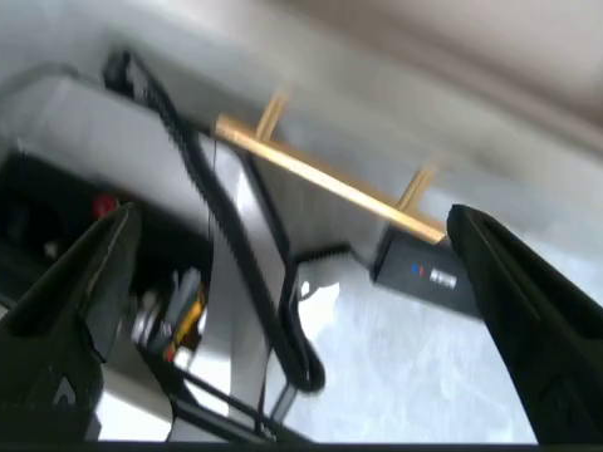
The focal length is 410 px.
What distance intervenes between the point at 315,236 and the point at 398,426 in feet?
1.30

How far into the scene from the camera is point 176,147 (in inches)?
17.54

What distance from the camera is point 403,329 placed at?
0.73 meters

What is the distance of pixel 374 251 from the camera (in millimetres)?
697

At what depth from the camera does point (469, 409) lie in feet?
2.49

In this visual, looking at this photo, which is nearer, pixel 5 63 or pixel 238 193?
pixel 238 193

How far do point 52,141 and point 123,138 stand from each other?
3.46 inches

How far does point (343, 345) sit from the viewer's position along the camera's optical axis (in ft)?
2.44

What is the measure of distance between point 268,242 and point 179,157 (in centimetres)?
13.9

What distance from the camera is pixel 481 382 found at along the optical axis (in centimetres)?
74.4

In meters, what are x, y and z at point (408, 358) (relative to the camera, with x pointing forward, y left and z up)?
(0.741, -0.188, -0.234)

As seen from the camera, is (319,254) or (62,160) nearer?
(62,160)

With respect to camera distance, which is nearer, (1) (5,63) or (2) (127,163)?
(2) (127,163)

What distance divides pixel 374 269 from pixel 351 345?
0.15 m

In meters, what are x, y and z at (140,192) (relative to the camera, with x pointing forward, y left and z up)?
(0.467, 0.189, 0.039)

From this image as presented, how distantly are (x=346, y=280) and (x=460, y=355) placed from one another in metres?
0.24

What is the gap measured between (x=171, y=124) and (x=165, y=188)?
0.242 ft

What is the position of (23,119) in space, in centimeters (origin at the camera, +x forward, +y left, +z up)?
(44.6, 32.1, 12.3)

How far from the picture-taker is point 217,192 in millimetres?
439

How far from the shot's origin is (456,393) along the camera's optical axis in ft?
2.47

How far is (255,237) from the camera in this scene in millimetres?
460
